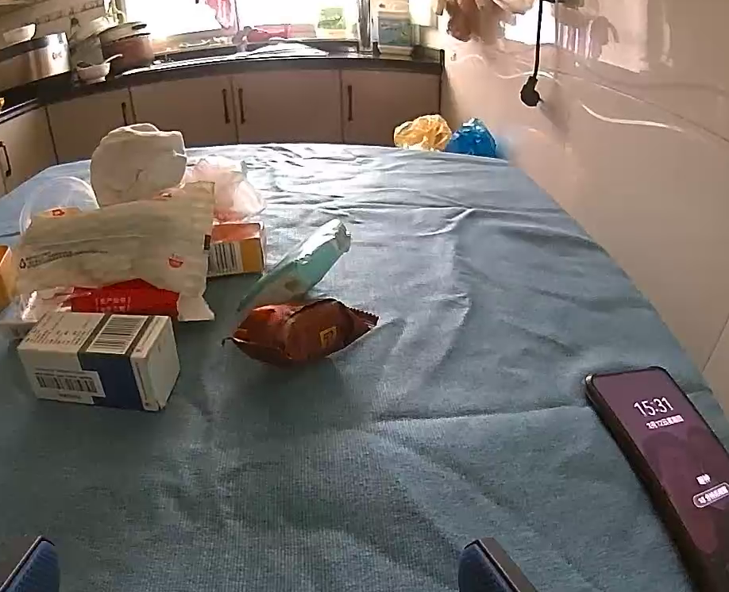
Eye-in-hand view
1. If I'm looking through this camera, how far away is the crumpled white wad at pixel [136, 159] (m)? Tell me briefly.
Roughly 0.272m from the viewpoint.
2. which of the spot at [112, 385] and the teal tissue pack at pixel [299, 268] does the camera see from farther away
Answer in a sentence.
I'd go with the teal tissue pack at pixel [299, 268].
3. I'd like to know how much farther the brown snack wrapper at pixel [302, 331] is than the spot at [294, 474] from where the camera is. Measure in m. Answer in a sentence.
That's about 0.045m.
